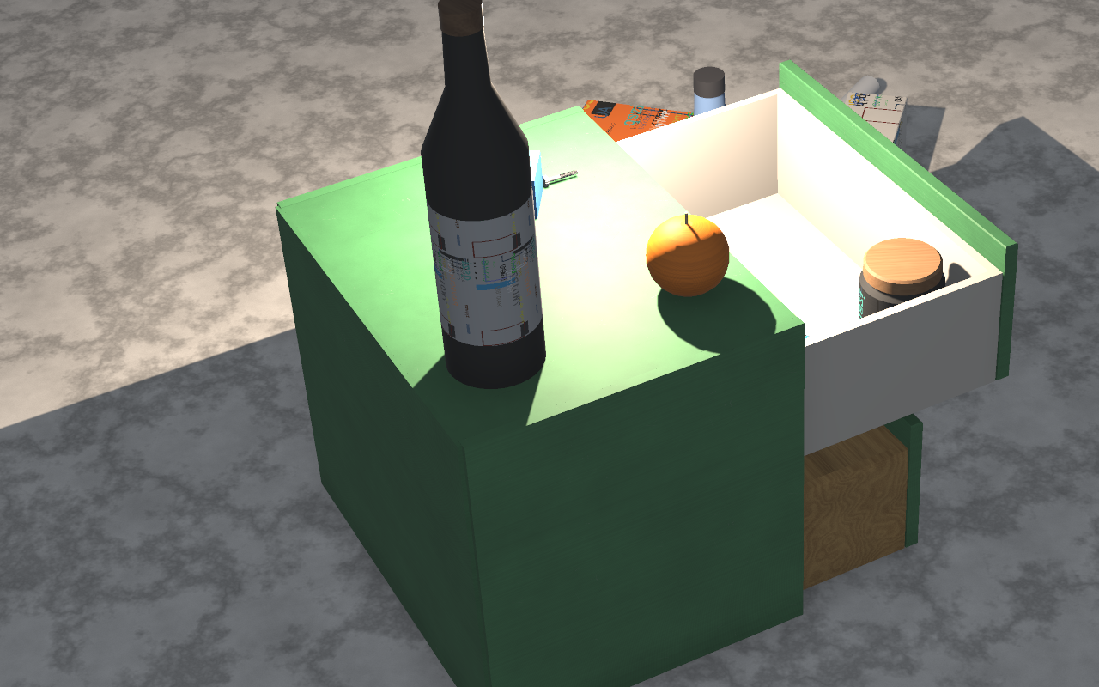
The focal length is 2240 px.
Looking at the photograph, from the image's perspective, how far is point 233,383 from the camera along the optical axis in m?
2.18

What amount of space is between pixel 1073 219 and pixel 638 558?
0.79 metres

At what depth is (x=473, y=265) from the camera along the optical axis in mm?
1588

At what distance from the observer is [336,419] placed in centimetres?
191.9

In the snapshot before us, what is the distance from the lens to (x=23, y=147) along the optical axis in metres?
2.56

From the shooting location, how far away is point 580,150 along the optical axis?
190.8 cm

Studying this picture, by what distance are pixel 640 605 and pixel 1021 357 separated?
1.815ft

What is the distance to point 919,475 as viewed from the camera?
6.152 ft

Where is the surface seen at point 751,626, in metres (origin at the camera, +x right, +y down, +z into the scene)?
(0.167, 0.234, 1.856)

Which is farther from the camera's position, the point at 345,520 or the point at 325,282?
the point at 345,520

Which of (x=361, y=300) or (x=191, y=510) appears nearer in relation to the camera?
(x=361, y=300)

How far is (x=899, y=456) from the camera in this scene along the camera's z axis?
1854mm

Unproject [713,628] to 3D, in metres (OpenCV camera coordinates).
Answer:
(0.135, 0.233, 1.835)

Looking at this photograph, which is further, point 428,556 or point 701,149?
point 701,149

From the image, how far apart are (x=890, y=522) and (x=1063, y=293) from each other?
17.06 inches

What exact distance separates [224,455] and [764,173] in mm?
567

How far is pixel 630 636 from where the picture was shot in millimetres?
1793
